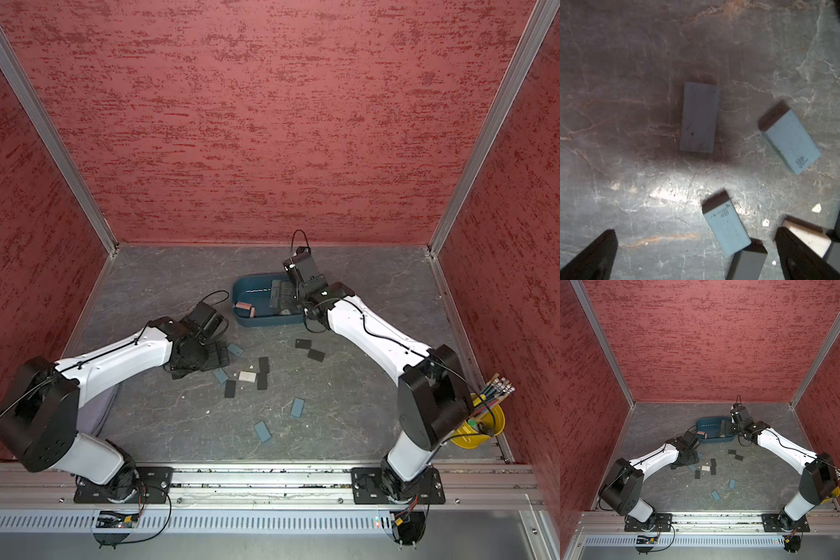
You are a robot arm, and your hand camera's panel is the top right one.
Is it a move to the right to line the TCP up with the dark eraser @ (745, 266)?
yes

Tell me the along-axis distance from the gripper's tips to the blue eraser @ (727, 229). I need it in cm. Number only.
2.8

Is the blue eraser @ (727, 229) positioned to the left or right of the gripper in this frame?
right

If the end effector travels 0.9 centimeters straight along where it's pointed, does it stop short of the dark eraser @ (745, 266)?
yes

